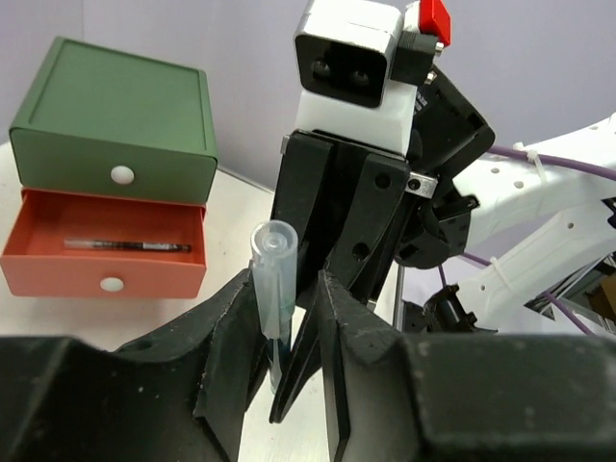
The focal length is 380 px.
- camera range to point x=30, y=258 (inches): 13.3
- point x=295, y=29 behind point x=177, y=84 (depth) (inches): 5.3
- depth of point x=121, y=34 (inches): 27.3
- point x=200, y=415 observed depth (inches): 2.8
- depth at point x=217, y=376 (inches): 3.3
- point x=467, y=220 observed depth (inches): 11.3
